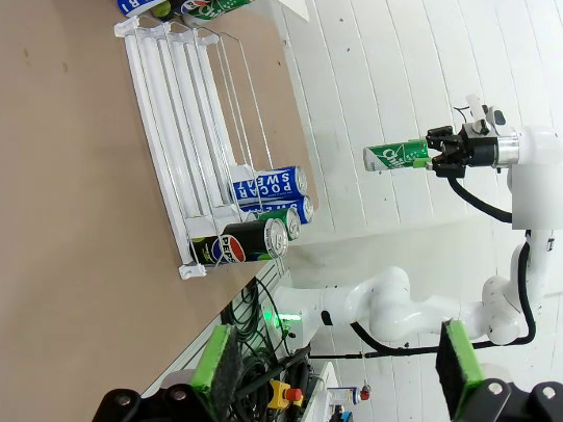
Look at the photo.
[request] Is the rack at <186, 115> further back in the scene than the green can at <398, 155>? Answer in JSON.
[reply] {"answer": false}
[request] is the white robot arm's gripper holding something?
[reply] yes, a green can
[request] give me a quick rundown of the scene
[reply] A white wire rack with drink cans in and around it sits on a tan surface, and the view is turned sideways. A white robot arm with a black gripper is at the right, in front of white plank-like walls. Cables and a red and yellow button unit are near the bottom, with this camera's own green-padded fingers at the lower edge.
